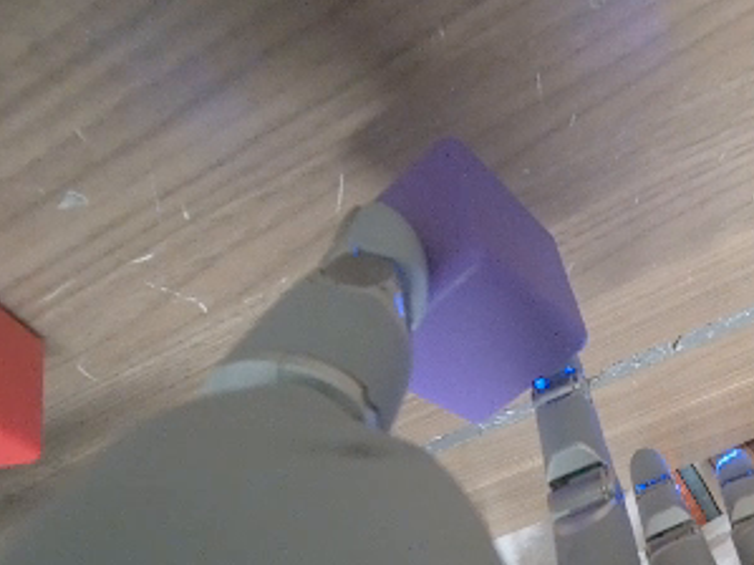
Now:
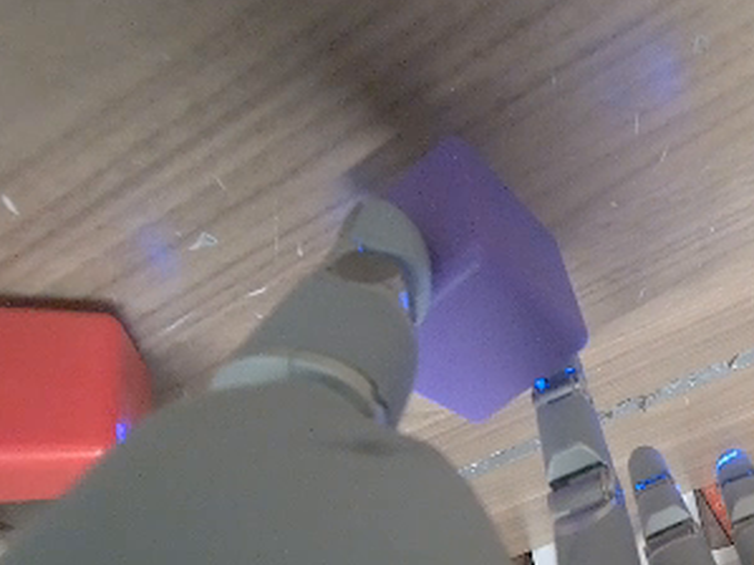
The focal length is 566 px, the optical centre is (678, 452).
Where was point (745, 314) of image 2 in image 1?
[683, 292]
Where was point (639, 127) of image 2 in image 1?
[542, 87]
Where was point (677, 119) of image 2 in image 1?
[582, 80]
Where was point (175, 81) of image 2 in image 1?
[8, 16]
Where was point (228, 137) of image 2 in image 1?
[81, 82]
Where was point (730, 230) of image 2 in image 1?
[655, 202]
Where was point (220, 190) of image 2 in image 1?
[83, 142]
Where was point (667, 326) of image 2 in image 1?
[602, 304]
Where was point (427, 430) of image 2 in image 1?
hidden
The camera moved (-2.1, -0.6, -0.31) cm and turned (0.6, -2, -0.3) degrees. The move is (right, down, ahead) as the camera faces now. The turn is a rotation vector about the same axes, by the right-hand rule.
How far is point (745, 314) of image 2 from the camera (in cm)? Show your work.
In image 1: (683, 292)
Lens distortion: small, but non-square pixels can throw off triangulation
Depth ~ 28.3 cm
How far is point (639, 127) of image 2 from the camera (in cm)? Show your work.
In image 1: (542, 87)
Lens distortion: small, but non-square pixels can throw off triangulation
Depth ~ 16.5 cm
